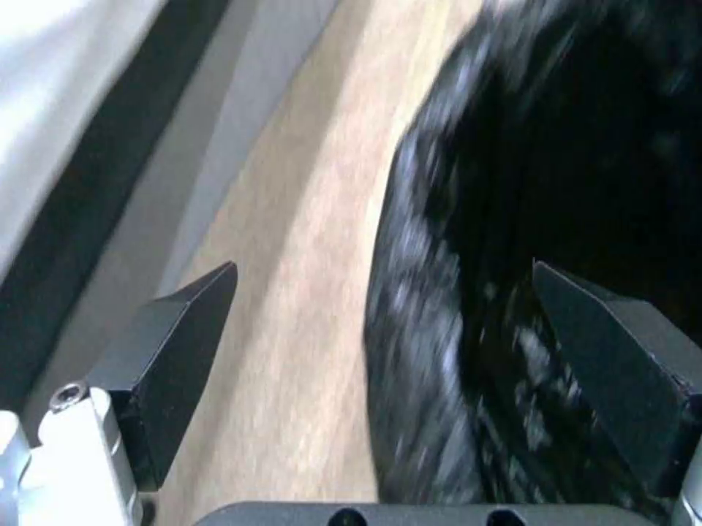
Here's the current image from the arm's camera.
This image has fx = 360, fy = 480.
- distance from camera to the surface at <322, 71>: 59.5 centimeters
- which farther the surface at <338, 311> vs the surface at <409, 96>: The surface at <409, 96>
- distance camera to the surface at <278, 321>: 43.9 centimeters
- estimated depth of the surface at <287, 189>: 51.2 centimeters
